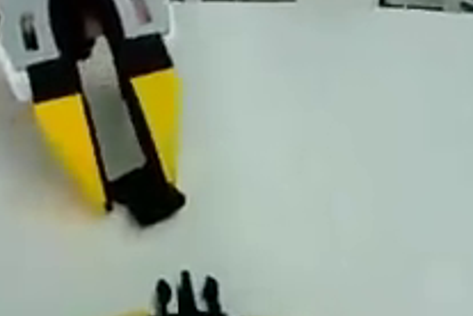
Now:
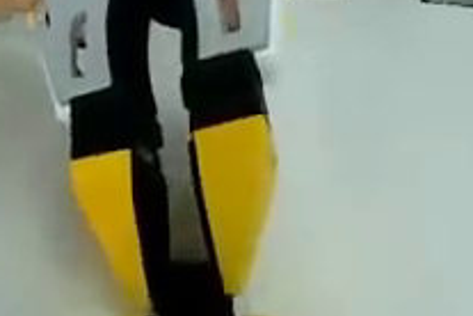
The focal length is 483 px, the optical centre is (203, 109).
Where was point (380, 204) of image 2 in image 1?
[274, 217]
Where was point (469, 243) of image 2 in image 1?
[372, 261]
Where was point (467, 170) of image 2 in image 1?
[383, 177]
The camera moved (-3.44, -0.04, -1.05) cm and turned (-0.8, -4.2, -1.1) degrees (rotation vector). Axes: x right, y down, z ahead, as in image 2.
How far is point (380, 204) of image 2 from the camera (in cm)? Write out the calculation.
Same point in image 1: (274, 217)
Lens distortion: too large to triangulate
Depth ≈ 19.1 cm
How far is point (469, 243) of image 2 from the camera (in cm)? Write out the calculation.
Same point in image 1: (372, 261)
Lens distortion: too large to triangulate
Depth ≈ 16.3 cm
